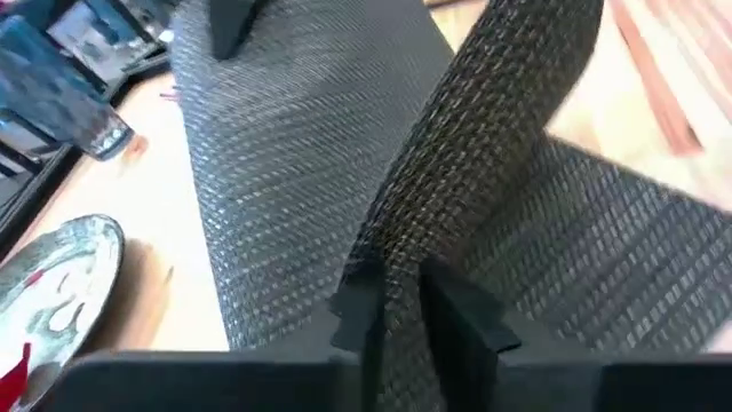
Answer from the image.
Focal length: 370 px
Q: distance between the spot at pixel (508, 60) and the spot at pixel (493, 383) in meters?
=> 0.07
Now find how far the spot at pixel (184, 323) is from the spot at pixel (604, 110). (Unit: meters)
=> 0.32
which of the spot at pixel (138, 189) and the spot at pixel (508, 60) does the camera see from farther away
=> spot at pixel (138, 189)
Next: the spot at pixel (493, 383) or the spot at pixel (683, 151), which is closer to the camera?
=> spot at pixel (493, 383)
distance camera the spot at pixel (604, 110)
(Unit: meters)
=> 0.24
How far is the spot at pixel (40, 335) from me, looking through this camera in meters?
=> 0.31
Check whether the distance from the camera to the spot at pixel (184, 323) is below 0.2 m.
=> nope
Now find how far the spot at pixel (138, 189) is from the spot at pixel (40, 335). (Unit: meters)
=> 0.16
